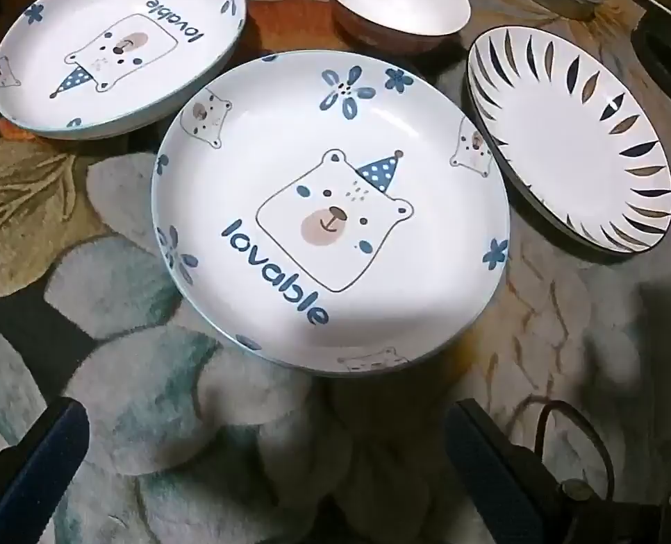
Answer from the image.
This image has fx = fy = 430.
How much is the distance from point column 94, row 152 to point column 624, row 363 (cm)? 37.4
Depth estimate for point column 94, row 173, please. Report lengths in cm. 22.4
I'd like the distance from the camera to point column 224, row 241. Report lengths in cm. 21.4
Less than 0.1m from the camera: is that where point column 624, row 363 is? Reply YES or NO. NO
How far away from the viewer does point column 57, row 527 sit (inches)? 6.3
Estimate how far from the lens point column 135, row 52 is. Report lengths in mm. 248
